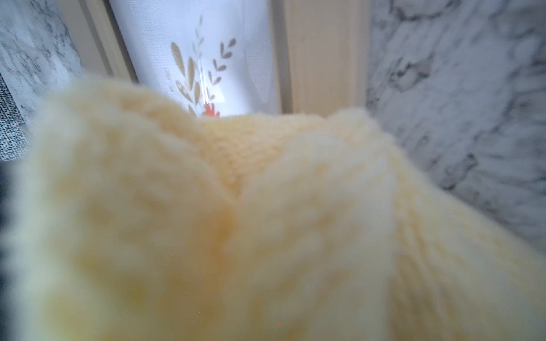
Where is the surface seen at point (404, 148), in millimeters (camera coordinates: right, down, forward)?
(49, -6, 69)

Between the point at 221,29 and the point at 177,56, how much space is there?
44 millimetres

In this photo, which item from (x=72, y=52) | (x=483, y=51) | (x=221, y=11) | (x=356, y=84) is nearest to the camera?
(x=483, y=51)

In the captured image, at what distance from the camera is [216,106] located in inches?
4.81

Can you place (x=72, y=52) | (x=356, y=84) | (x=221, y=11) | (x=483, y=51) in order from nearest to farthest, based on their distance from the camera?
1. (x=483, y=51)
2. (x=356, y=84)
3. (x=221, y=11)
4. (x=72, y=52)

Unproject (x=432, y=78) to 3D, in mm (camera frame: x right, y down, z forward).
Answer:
(48, -24, 56)

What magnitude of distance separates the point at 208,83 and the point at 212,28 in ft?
0.09

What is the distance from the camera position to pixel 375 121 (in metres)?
0.07

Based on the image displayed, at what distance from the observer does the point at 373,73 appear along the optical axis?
6.6cm

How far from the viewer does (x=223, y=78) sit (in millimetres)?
114

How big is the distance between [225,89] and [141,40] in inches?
3.00

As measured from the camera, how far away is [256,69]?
102 millimetres

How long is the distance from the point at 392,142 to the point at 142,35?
166mm

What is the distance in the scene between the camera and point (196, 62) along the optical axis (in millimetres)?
120

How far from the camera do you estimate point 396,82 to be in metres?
0.06

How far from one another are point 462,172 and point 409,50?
0.04 meters

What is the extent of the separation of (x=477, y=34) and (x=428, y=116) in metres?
0.02

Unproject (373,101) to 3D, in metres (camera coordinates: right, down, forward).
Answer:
(0.039, -0.022, 0.070)

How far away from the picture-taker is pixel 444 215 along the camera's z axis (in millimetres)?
62

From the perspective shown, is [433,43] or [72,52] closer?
[433,43]

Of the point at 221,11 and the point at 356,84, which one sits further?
the point at 221,11

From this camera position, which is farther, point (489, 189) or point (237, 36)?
point (237, 36)

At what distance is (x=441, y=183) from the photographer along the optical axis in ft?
0.22
